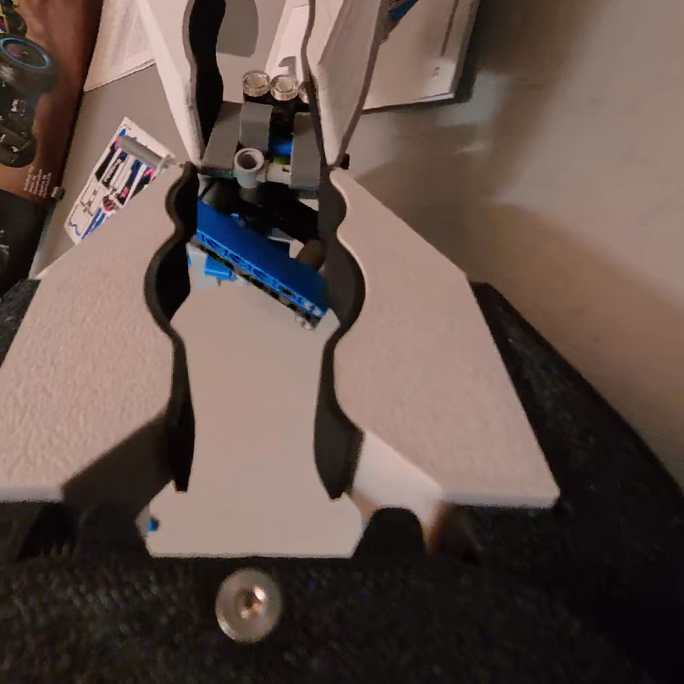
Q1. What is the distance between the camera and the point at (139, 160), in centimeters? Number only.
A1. 29

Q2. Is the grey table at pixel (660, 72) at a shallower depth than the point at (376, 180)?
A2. Yes.

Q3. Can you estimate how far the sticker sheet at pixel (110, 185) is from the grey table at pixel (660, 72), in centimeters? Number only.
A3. 28

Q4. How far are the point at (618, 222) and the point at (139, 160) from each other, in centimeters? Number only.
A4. 25

